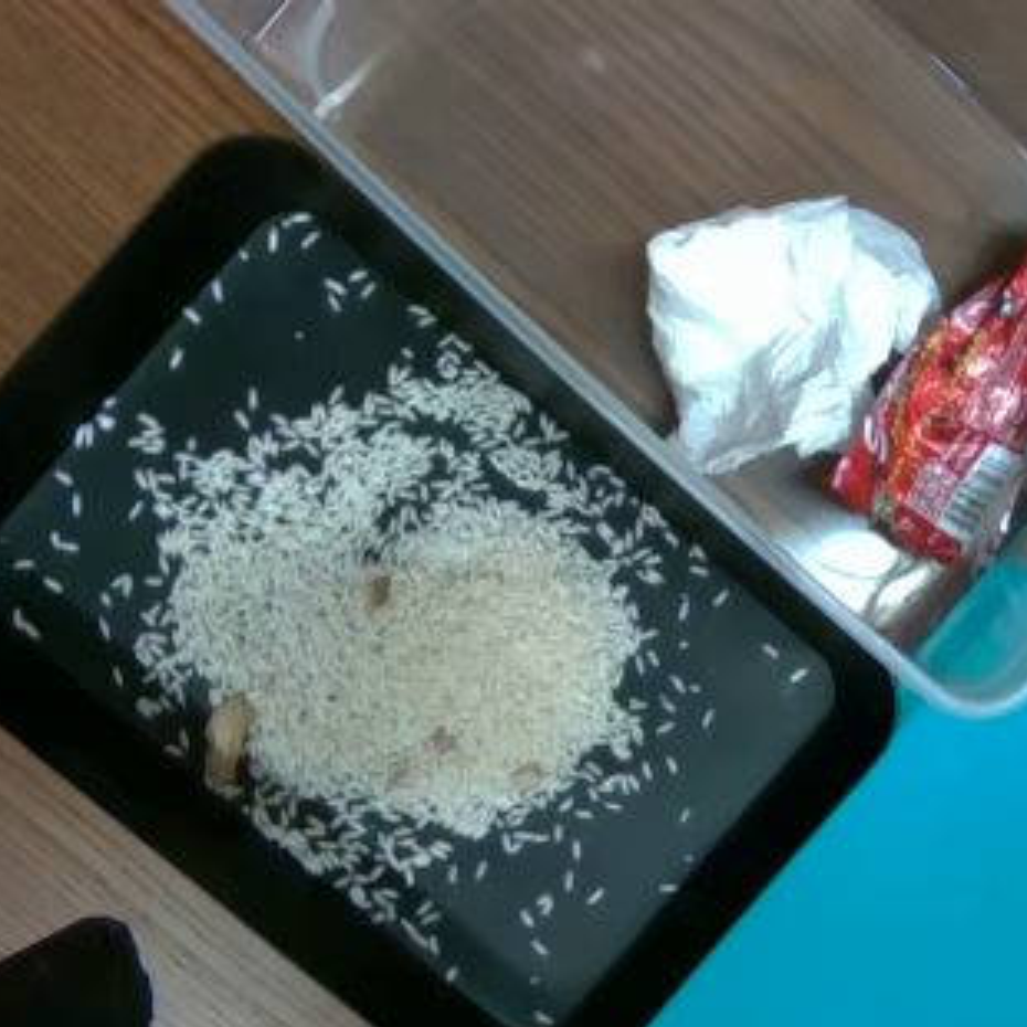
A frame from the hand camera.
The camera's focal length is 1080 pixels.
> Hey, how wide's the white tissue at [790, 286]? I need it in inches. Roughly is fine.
about 3 in
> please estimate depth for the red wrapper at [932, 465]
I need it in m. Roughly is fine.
about 0.33 m
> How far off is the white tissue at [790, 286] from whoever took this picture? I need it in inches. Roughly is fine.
about 12 in
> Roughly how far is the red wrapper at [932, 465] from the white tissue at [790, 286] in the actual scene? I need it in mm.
about 69 mm
